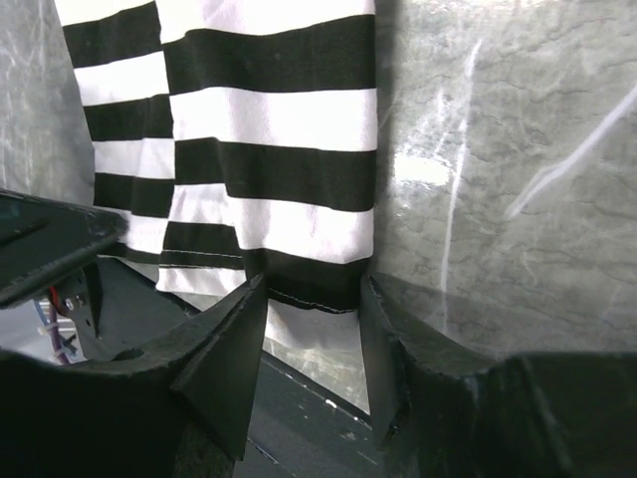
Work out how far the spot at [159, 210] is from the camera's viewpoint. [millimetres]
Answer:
198 mm
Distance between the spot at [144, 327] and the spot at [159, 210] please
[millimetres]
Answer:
112 mm
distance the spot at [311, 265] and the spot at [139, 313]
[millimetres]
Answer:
178 mm
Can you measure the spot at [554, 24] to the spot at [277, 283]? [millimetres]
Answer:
122 mm
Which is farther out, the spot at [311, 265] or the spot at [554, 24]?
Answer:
The spot at [311, 265]
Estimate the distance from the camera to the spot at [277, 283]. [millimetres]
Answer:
159 mm
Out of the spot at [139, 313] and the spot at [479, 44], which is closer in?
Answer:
The spot at [479, 44]
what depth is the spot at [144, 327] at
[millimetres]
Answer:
269 mm
